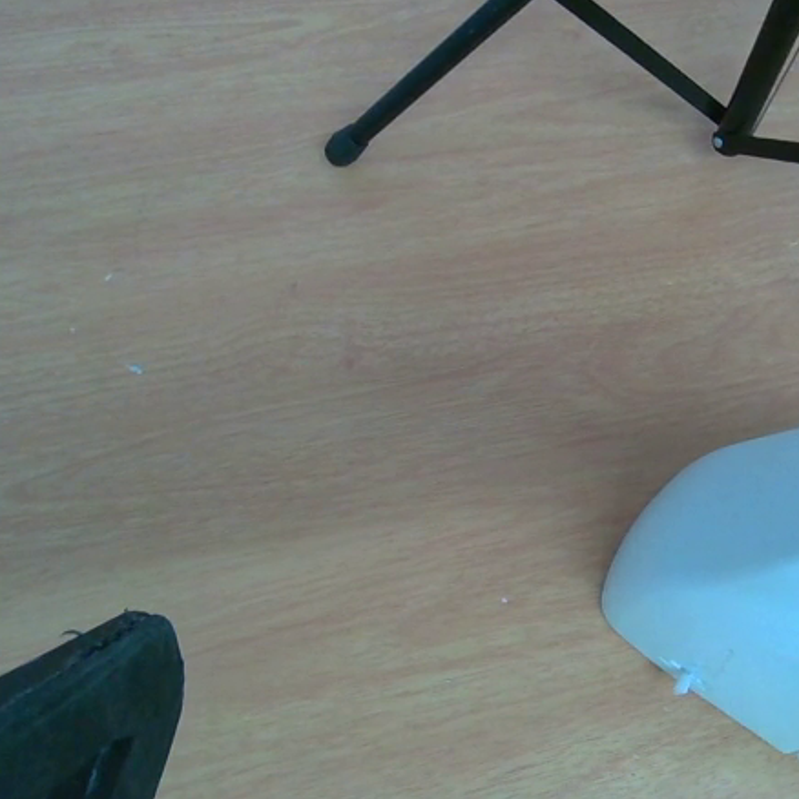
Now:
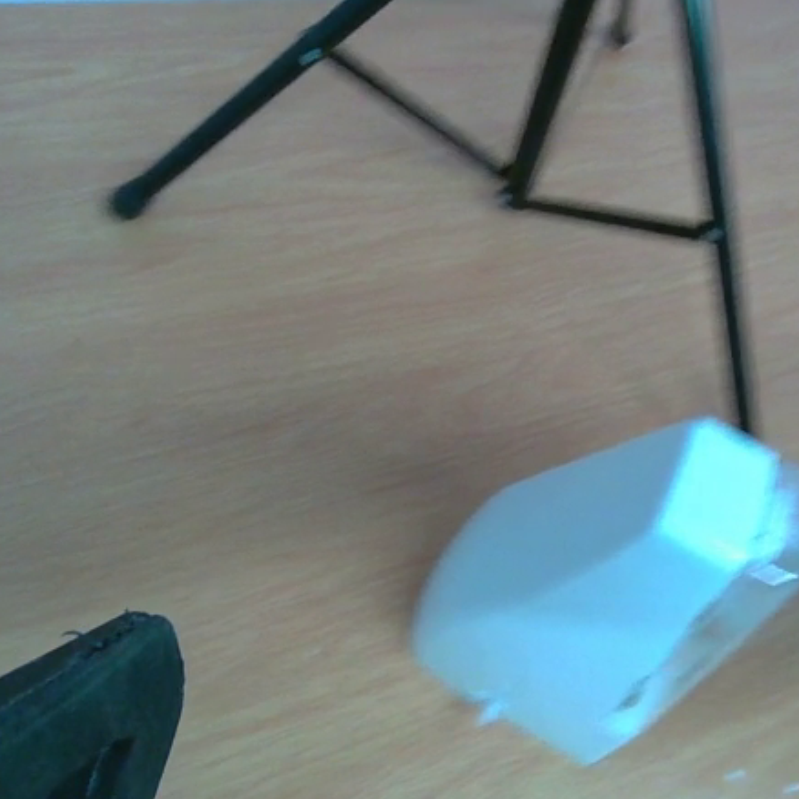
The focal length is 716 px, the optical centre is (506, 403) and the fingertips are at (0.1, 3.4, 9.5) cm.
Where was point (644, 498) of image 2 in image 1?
out of view
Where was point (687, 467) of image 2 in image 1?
out of view
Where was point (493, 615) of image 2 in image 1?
[701, 585]
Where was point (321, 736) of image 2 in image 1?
[510, 683]
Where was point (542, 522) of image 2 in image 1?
[775, 490]
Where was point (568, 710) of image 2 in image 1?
[777, 694]
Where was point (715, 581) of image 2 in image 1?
out of view
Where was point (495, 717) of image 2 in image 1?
[686, 690]
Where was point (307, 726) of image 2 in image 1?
[496, 672]
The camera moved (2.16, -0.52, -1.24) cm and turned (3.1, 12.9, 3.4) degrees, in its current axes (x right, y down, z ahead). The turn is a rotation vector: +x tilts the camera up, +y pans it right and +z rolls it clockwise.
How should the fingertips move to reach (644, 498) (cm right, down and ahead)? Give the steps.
Match in image 1: out of view, so can't triangulate
Estimated depth ≈ 19.7 cm
Right of the camera = (x − centre x) × depth ÷ focal length = (644 − 506) × 19.7 ÷ 716 = 3.8 cm
Down from the camera = (y − centre y) × depth ÷ focal length = (498 − 403) × 19.7 ÷ 716 = 2.6 cm
Offset = (right, down, depth) − fingertips = (3.8, 2.6, 19.7) − (0.1, 3.4, 9.5) = (3.7, -0.8, 10.2) cm
Between the fingers? no
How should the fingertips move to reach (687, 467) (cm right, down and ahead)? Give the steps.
Match in image 1: out of view, so can't triangulate
Estimated depth ≈ 18.9 cm
Right of the camera = (x − centre x) × depth ÷ focal length = (687 − 506) × 18.9 ÷ 716 = 4.8 cm
Down from the camera = (y − centre y) × depth ÷ focal length = (467 − 403) × 18.9 ÷ 716 = 1.7 cm
Offset = (right, down, depth) − fingertips = (4.8, 1.7, 18.9) − (0.1, 3.4, 9.5) = (4.7, -1.7, 9.4) cm
Between the fingers? no
